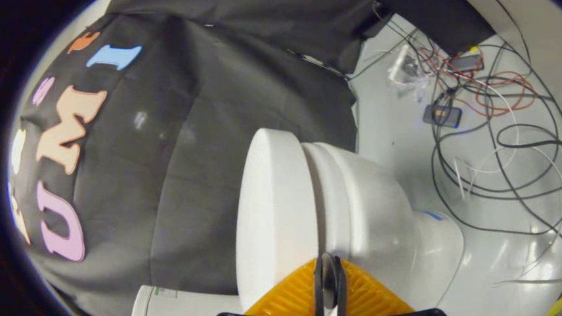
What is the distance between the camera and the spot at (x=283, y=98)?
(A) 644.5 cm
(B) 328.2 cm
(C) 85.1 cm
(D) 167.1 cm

(C)

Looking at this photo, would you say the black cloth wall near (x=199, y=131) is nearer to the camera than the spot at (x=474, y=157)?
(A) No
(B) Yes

(A)

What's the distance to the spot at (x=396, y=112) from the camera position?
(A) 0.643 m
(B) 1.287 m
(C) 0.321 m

(A)

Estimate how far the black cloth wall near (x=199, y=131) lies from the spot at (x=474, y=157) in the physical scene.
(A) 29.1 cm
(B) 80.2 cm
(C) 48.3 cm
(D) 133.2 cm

(B)

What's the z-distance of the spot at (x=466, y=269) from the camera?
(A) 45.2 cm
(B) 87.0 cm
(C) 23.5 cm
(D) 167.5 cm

(C)

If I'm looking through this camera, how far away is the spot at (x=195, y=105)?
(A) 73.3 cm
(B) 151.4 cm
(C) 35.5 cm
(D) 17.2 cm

(A)

